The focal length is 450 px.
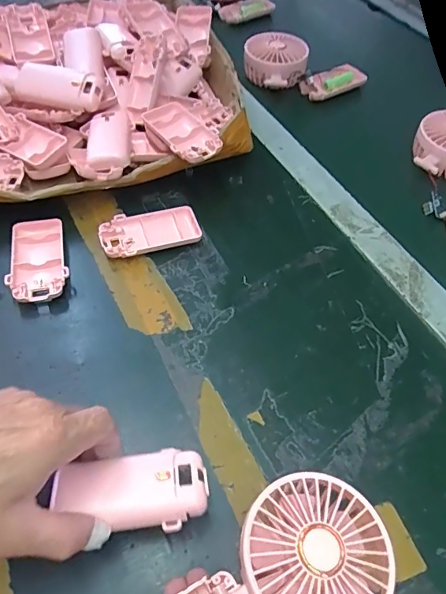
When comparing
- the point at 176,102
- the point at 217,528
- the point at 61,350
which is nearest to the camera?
the point at 217,528

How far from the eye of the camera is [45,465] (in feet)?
0.769

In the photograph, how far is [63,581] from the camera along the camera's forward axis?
283 mm

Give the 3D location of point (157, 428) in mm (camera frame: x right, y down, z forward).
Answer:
(-49, 99, 340)

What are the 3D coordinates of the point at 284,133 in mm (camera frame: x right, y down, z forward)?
(79, -213, 590)

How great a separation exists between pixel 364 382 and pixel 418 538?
0.115 m

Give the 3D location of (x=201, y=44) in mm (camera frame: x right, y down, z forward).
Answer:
(-27, -320, 575)

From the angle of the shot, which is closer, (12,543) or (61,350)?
(12,543)

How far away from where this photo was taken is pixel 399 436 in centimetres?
34.8

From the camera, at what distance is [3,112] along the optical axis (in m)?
0.486

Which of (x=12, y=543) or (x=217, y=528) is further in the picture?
(x=217, y=528)

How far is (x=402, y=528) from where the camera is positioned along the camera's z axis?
1.012ft

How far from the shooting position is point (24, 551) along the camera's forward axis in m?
0.227

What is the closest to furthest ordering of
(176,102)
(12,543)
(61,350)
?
1. (12,543)
2. (61,350)
3. (176,102)

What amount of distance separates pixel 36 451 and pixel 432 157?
0.501 meters

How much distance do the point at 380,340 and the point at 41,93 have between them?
1.461ft

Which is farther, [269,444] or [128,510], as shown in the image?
[269,444]

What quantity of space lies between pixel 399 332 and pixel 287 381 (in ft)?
0.379

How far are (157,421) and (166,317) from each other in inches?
3.78

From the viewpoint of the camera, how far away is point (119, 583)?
28.2cm

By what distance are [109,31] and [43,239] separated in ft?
1.050

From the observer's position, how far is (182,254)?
1.461 feet

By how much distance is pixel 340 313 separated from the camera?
414mm
